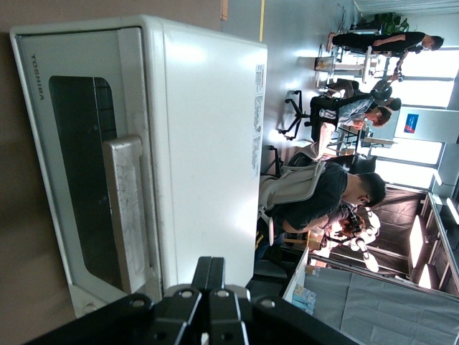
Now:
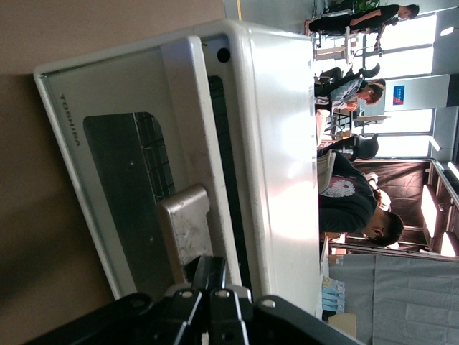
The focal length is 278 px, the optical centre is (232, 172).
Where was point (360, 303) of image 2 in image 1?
[329, 317]
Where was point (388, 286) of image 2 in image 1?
[359, 305]
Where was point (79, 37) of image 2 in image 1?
[65, 9]
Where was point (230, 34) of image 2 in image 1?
[143, 27]
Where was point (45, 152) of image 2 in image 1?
[16, 101]
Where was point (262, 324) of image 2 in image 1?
on the gripper
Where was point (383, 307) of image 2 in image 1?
[350, 325]
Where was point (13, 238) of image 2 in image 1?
out of view
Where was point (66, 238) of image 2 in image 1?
[23, 178]
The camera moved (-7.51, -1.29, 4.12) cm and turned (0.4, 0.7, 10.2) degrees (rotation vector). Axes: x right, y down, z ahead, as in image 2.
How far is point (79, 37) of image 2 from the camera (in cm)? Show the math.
Same point in image 1: (65, 9)
Lens distortion: small
Corrected for the turn = (65, 9) rotated by (-0.4, -0.7, -10.2) degrees = (35, 43)
Parallax in x = 35 - 79 = -44 px
Pixels from centre = 35 - 232 = -197 px
Depth = (focal length × move right - pixels from centre × move ahead) / parallax = (278 × (-7.51) - (-197) × 4.12) / (-44) = (-2087.78 - (-811.64)) / (-44) = -1276.14 / (-44) = 29.0 cm
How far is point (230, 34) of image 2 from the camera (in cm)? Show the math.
Same point in image 1: (143, 27)
Lens distortion: small
Corrected for the turn = (143, 27) rotated by (-0.4, -0.7, -10.2) degrees = (115, 47)
Parallax in x = 115 - 230 = -115 px
Pixels from centre = 115 - 232 = -117 px
Depth = (focal length × move right - pixels from centre × move ahead) / parallax = (278 × (-7.51) - (-117) × 4.12) / (-115) = (-2087.78 - (-482.04)) / (-115) = -1605.74 / (-115) = 14.0 cm
